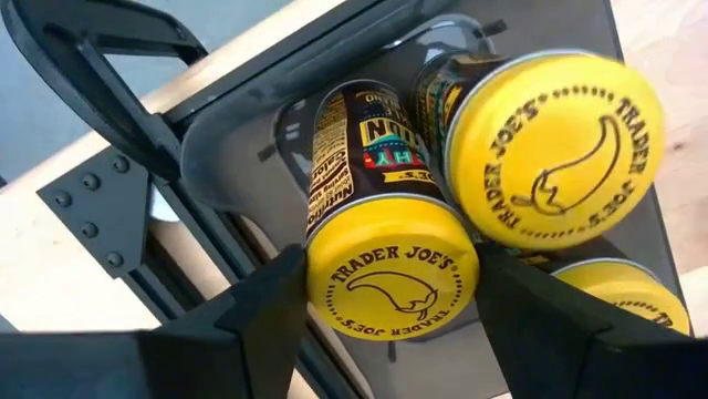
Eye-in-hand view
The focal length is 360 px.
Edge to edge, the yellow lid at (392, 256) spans 4.2cm.
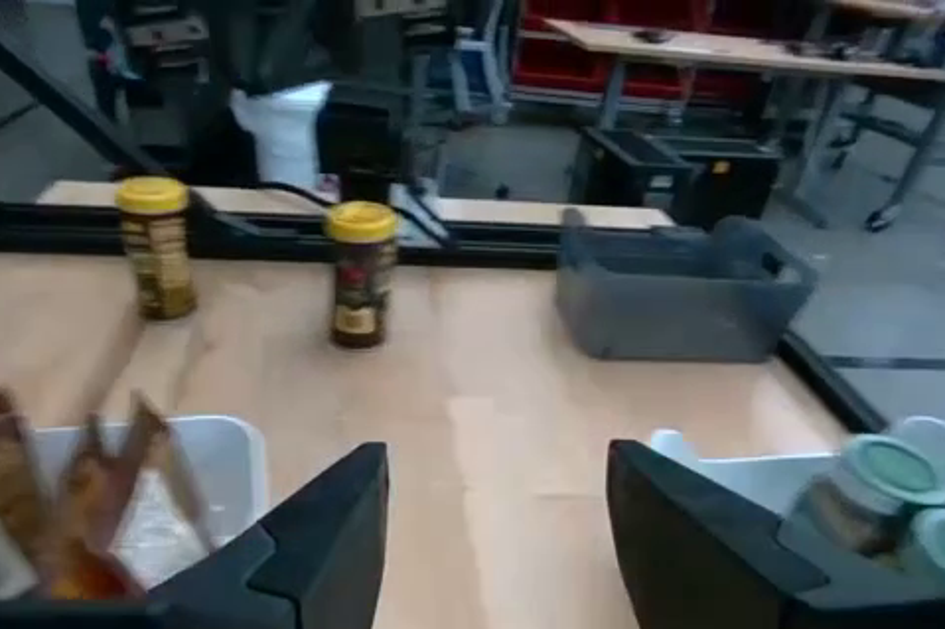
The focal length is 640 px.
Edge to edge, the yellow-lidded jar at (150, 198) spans 4.4cm.
